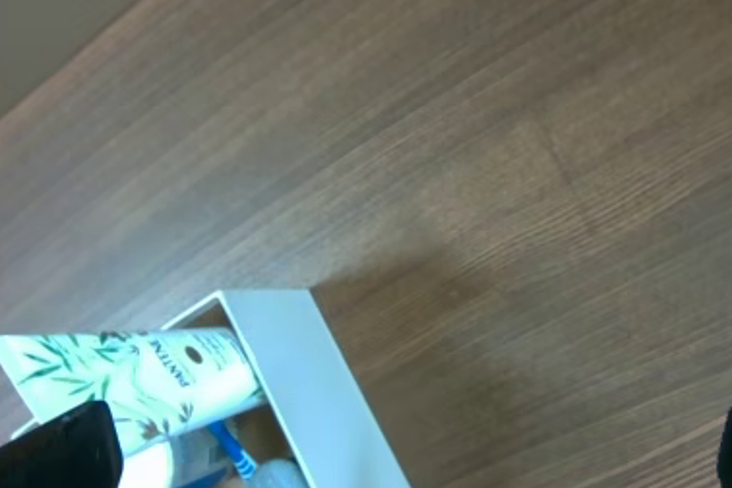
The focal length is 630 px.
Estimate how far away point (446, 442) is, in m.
0.416
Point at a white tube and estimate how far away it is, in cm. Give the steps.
Location: (173, 378)
Endpoints: (21, 396), (258, 388)
Span in the image = √((258 − 21)² + (396 − 388)²) = 237 px
Real span ≈ 12.3 cm
Distance = focal length × real span ÷ span in the image = 630 × 12.3 ÷ 237 = 32.7 cm
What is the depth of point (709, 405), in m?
0.369
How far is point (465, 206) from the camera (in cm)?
43.2
